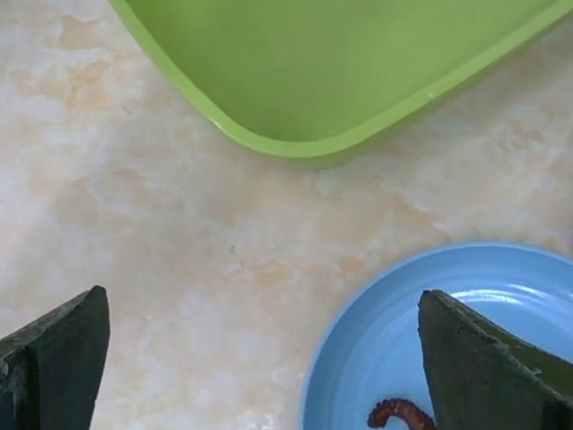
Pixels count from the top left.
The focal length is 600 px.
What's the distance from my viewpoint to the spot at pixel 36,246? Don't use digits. Three hundred eighty-five millimetres
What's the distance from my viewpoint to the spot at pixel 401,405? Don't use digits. Three hundred sixteen millimetres
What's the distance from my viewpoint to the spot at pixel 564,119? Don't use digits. Three hundred seventy-one millimetres
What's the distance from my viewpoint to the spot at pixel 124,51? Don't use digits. Four hundred twenty-three millimetres
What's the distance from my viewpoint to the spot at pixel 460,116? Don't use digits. Three hundred seventy-nine millimetres
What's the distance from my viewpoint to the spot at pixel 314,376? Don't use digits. Three hundred seventeen millimetres
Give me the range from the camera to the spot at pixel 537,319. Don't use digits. Three hundred twenty-eight millimetres
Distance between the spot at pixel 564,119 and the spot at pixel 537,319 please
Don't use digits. One hundred twenty-nine millimetres
